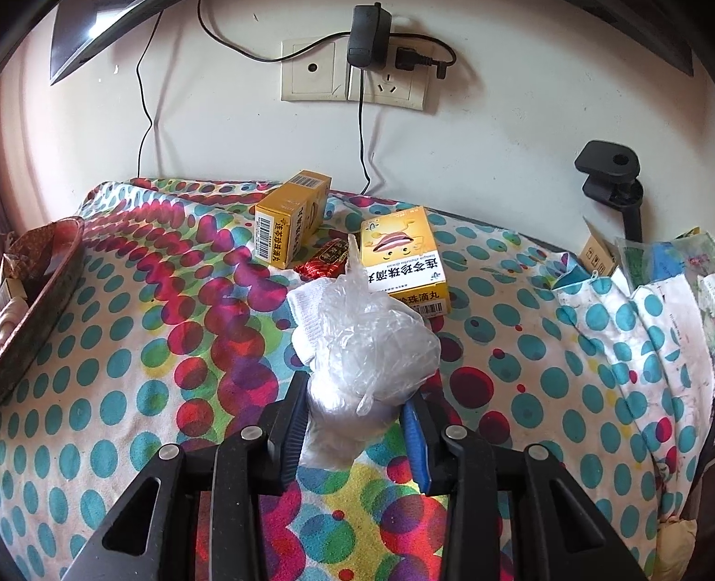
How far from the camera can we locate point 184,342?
159 mm

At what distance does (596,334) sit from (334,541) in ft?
0.802

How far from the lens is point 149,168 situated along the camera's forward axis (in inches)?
14.95

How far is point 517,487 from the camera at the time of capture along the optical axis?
0.187ft

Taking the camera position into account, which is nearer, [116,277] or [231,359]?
[231,359]

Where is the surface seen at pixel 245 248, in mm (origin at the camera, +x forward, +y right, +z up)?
(232, -97, 37)

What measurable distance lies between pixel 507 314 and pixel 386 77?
0.264m

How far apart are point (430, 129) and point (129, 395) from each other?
36.3 cm

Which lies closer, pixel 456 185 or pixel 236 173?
pixel 456 185

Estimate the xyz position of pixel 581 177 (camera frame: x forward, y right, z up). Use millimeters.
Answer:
(246, 274, 143)

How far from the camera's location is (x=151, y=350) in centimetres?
15.1

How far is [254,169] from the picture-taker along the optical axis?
355 mm

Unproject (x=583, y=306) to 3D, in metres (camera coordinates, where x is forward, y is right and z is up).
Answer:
(0.190, 0.197, -0.010)

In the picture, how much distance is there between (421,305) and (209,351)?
0.132 m

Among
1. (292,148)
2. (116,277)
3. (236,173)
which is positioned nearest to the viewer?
(116,277)

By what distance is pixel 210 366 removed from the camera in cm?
14.9

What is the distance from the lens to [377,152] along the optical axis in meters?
0.308

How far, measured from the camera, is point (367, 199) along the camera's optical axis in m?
0.325

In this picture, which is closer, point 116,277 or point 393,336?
point 393,336

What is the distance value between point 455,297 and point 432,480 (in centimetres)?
16.4

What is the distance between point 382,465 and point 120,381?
6.65 inches

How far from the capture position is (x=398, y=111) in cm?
27.0

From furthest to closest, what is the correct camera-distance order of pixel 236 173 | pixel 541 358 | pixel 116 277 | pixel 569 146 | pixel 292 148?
pixel 236 173, pixel 292 148, pixel 569 146, pixel 116 277, pixel 541 358
